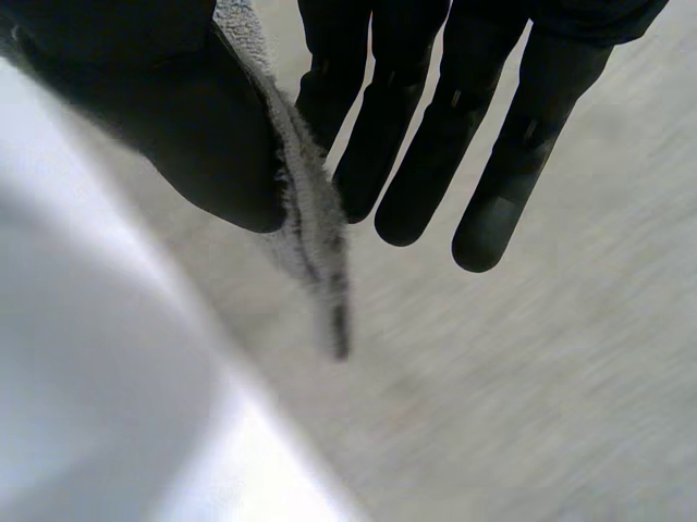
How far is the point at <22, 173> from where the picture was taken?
0.471 m

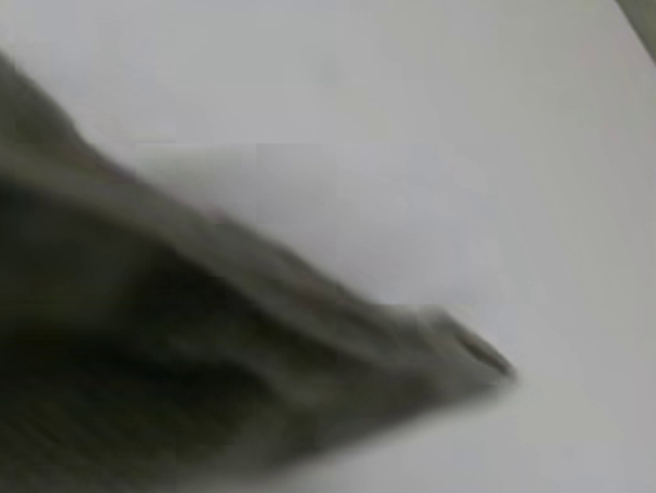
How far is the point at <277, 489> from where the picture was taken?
0.256 m

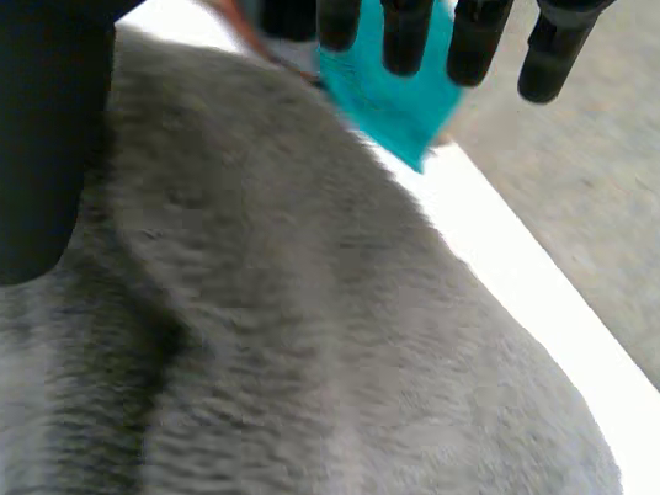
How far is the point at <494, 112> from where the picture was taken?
0.790 m

